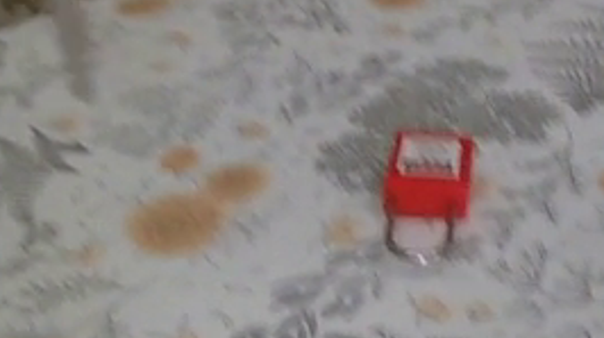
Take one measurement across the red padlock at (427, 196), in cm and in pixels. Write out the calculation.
Physical size: about 3.8 cm
Opposite edges: (385, 193), (469, 199)
Size in pixels = sqrt((469 - 385)^2 + (199 - 193)^2) = 84 px
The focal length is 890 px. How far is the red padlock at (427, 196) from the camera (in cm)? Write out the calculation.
Distance = focal length * physical size / size in pixels = 890 * 3.8 / 84 = 40.3 cm
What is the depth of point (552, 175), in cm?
43.6
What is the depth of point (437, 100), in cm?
50.2
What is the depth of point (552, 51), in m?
0.548
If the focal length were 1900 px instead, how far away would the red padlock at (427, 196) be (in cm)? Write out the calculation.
Distance = focal length * physical size / size in pixels = 1900 * 3.8 / 84 = 86.0 cm
